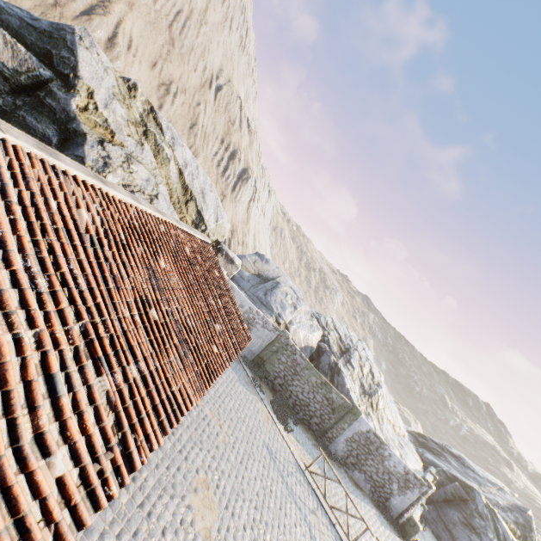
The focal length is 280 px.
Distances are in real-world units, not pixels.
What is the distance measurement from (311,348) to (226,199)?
26610 mm

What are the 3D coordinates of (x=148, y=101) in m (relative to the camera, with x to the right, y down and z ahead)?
(-6.87, -9.46, 15.38)

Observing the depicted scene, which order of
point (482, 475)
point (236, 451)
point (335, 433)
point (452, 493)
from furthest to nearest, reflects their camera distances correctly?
point (482, 475), point (452, 493), point (335, 433), point (236, 451)

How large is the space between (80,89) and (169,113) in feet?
83.5

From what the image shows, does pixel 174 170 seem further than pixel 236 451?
Yes

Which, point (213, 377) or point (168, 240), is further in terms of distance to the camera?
point (168, 240)

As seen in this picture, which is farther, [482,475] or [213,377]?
[482,475]

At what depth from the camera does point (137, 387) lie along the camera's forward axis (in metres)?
3.66

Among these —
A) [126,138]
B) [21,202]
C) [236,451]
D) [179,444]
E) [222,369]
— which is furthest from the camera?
[126,138]

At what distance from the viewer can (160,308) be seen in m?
5.12

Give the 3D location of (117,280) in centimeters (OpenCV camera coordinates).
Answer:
(-233, 16, 417)

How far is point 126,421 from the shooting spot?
3163 mm

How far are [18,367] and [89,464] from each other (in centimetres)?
111

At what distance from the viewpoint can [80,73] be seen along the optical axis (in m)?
11.7

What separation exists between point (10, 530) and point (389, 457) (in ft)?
65.2

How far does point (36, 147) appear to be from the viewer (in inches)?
147

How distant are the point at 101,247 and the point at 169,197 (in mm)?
11112

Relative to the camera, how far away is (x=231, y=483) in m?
8.64

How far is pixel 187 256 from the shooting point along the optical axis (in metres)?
7.76

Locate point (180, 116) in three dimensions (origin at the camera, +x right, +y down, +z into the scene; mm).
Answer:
(-11750, -19946, 35554)

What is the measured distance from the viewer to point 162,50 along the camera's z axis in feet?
114

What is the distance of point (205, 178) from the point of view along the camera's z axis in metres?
18.6

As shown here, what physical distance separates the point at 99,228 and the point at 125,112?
12.3m
